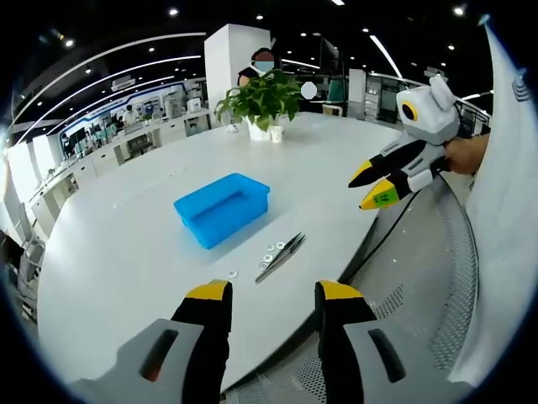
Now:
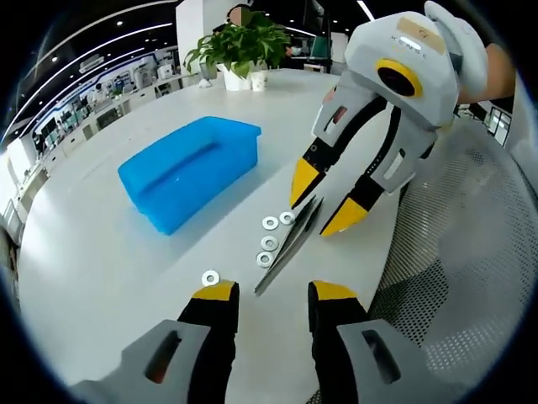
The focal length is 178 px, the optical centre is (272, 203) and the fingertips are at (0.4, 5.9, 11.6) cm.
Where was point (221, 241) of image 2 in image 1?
[240, 255]
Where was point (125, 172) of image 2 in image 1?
[180, 205]
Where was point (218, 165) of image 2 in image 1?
[242, 211]
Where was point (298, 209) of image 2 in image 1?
[288, 240]
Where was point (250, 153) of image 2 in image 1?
[263, 204]
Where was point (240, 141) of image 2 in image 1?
[256, 196]
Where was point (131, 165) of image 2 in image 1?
[184, 201]
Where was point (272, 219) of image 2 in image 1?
[271, 245]
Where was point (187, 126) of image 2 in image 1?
[221, 180]
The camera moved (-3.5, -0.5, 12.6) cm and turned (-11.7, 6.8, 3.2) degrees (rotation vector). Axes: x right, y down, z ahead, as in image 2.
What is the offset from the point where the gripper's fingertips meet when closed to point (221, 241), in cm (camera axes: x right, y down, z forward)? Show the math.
In image 1: (240, 255)
Lens distortion: too large to triangulate
Depth: about 16.1 cm
Right of the camera: about -4.8 cm
Down from the camera: about 3.6 cm
Offset = (right, down, depth) - fingertips = (-4.8, 3.6, 16.1) - (0.4, 5.9, 11.6) = (-5.2, -2.3, 4.5) cm
Would closing now pinch that exact spot? no
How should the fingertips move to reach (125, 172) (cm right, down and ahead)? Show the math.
In image 1: (180, 205)
Lens distortion: too large to triangulate
Depth: about 17.3 cm
Right of the camera: about -19.4 cm
Down from the camera: about -4.2 cm
Offset = (right, down, depth) - fingertips = (-19.4, -4.2, 17.3) - (0.4, 5.9, 11.6) = (-19.8, -10.1, 5.7) cm
Would closing now pinch that exact spot? no
